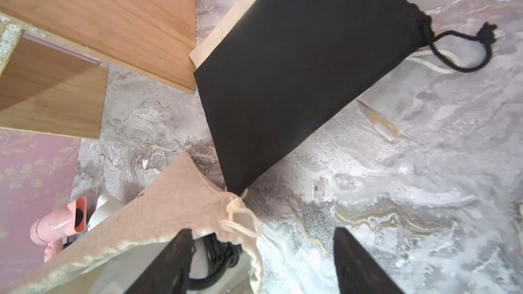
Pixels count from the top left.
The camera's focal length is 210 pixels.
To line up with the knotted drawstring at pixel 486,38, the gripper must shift right.
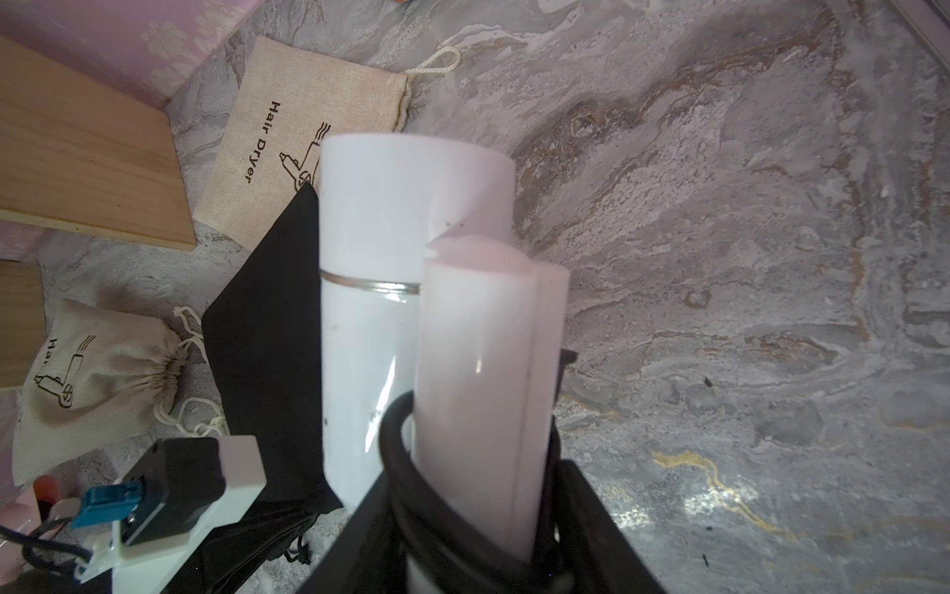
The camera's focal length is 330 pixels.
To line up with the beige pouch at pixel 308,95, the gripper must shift left.
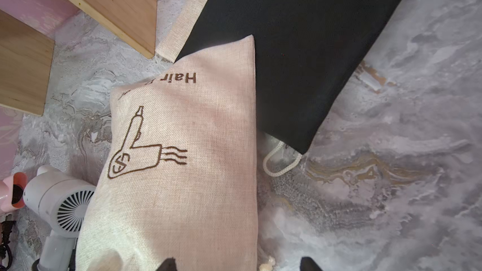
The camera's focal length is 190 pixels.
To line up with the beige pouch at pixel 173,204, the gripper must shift left.
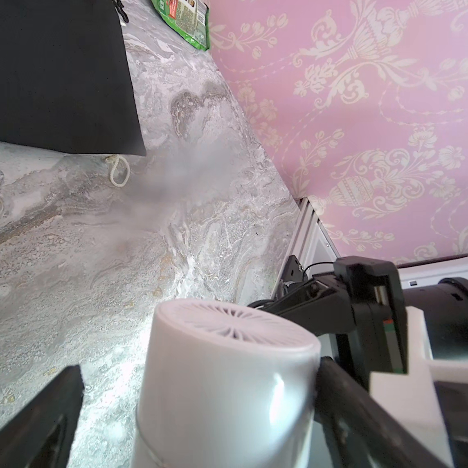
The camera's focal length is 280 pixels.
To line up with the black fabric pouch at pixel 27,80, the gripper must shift left.
